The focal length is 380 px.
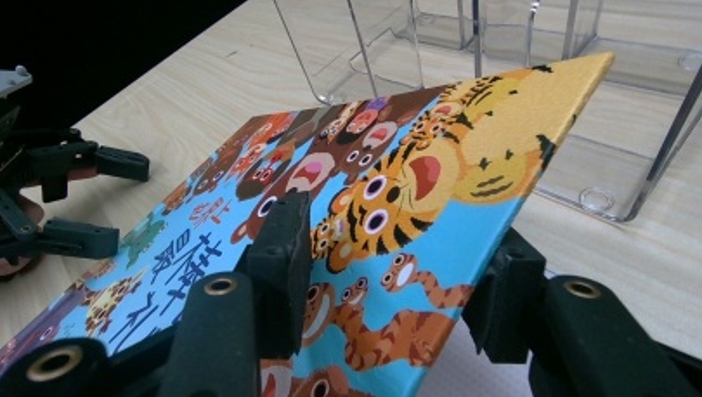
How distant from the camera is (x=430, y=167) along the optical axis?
100mm

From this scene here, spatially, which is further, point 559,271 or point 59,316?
point 59,316

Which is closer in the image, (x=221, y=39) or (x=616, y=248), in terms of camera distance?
(x=616, y=248)

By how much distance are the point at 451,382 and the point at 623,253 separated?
0.100 m

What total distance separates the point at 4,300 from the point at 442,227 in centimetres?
35.8

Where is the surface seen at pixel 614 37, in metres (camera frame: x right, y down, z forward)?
(0.187, -0.114, 0.269)

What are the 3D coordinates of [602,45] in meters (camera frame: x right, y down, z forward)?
(0.176, -0.107, 0.266)

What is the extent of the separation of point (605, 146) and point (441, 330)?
0.659 ft

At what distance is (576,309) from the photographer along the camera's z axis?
0.063 metres

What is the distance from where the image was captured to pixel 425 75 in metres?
0.304

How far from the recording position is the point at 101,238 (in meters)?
0.237

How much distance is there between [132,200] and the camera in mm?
317

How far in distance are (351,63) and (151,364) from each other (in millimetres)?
255

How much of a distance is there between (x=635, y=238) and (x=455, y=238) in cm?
15.1

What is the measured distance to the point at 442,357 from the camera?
6.75 inches

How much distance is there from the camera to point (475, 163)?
8.9cm

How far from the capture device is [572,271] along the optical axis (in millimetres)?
178

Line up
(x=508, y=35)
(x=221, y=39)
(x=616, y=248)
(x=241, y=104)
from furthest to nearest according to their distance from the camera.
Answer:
(x=221, y=39) > (x=241, y=104) > (x=508, y=35) > (x=616, y=248)

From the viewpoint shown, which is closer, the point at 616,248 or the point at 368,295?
the point at 368,295

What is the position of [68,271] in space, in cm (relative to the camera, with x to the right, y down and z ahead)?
(-21.7, 5.6, 28.4)

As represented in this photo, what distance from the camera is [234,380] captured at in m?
0.047

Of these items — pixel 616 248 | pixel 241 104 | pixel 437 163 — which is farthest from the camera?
pixel 241 104

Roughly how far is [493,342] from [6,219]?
28.2 cm
